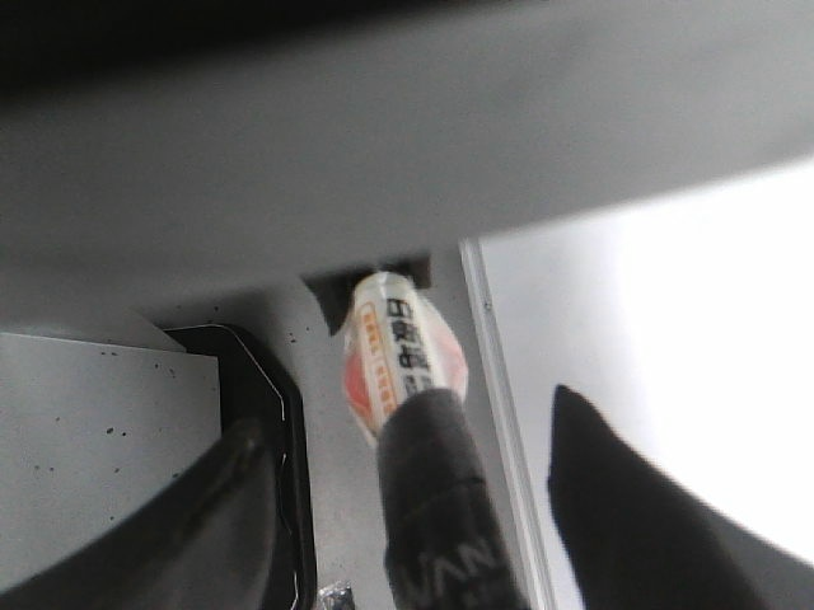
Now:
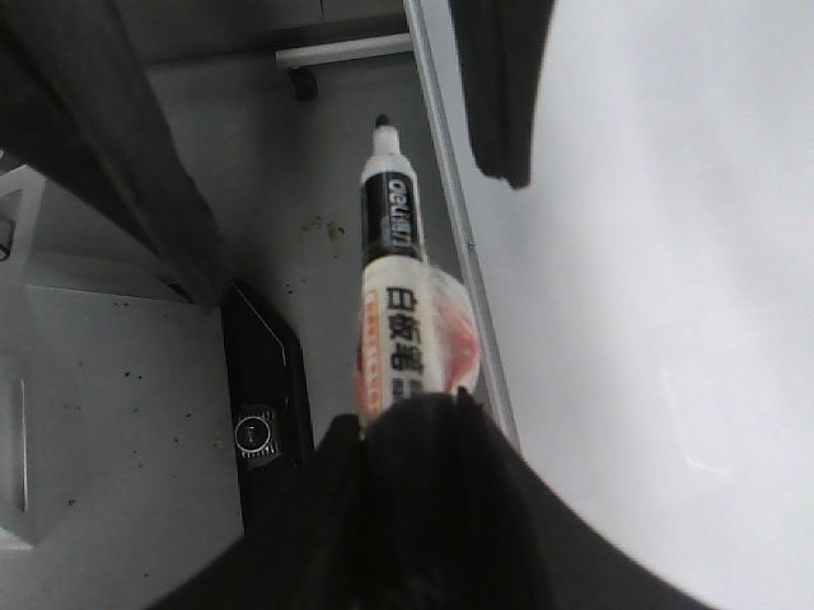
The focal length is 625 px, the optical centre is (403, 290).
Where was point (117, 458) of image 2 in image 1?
[90, 524]
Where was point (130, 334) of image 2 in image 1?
[115, 386]
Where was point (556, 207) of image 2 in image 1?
[585, 267]
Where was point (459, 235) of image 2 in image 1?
[473, 293]
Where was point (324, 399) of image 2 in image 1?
[324, 457]
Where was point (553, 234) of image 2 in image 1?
[582, 297]
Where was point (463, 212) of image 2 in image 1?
[478, 268]
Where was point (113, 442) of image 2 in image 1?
[87, 507]
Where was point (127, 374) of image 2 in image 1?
[110, 430]
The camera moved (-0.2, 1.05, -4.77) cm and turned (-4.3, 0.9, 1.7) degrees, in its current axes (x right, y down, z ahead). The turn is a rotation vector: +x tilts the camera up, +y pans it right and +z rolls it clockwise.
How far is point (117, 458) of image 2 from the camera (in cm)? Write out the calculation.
Match in image 1: (90, 524)
Lens distortion: small
Corrected for the turn = (90, 524) rotated by (4.3, -0.9, -1.7) degrees = (92, 483)
Shift in x = 92 − 117 = -25 px
Pixels from centre = 92 − 403 = -311 px
Depth = (focal length × move right − pixels from centre × move ahead) / shift = (625 × (-0.2) − (-311) × (-4.77)) / (-25) = (-125 − 1483.47) / (-25) = -1608.47 / (-25) = 64.3 cm
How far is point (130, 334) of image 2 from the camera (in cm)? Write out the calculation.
Match in image 1: (115, 386)
Lens distortion: small
Corrected for the turn = (115, 386) rotated by (4.3, -0.9, -1.7) degrees = (108, 348)
Shift in x = 108 − 130 = -22 px
Pixels from centre = 108 − 403 = -295 px
Depth = (focal length × move right − pixels from centre × move ahead) / shift = (625 × (-0.2) − (-295) × (-4.77)) / (-22) = (-125 − 1407.15) / (-22) = -1532.15 / (-22) = 69.6 cm
